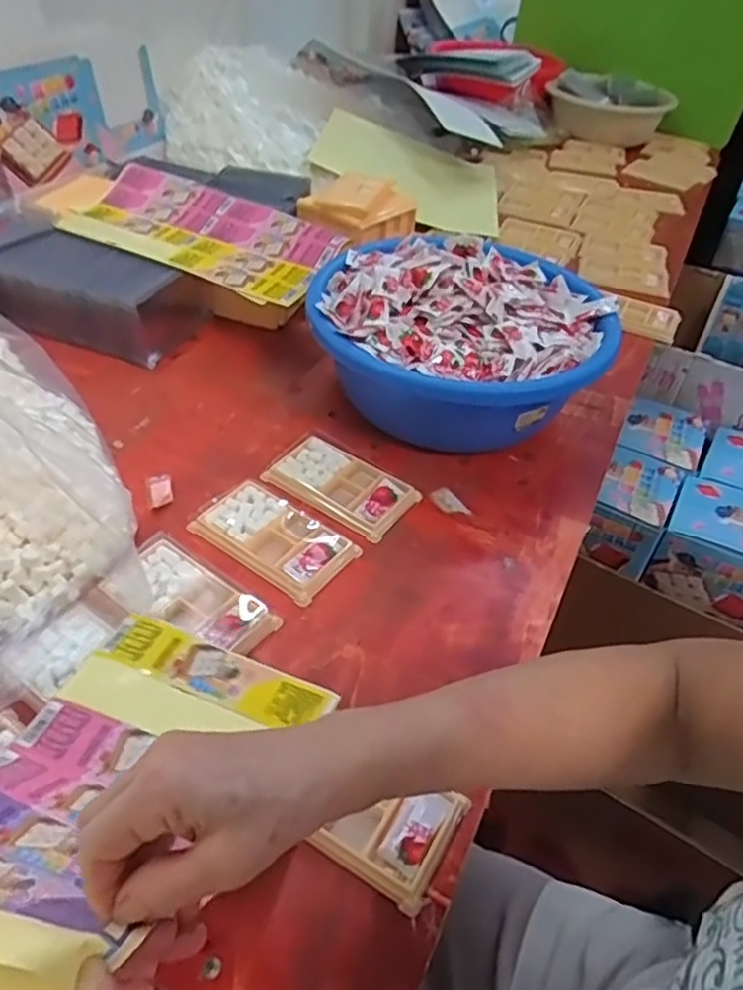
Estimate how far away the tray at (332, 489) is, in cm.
66.9
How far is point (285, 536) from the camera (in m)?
0.61
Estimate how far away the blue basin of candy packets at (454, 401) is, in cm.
74.8
